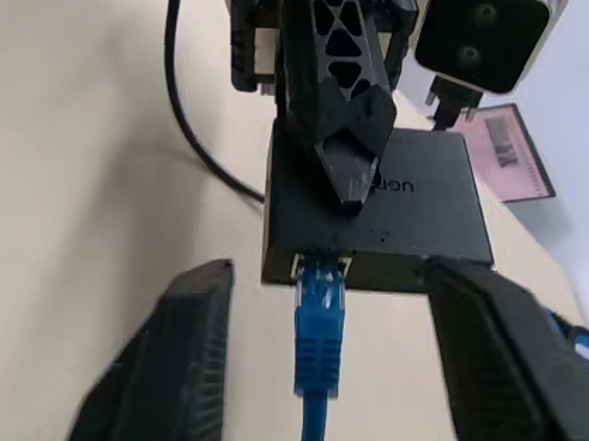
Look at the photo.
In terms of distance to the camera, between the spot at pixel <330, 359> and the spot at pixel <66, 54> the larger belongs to the spot at pixel <66, 54>.
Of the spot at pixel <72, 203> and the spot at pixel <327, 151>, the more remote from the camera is the spot at pixel <72, 203>.
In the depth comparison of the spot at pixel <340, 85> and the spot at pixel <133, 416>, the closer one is the spot at pixel <133, 416>.
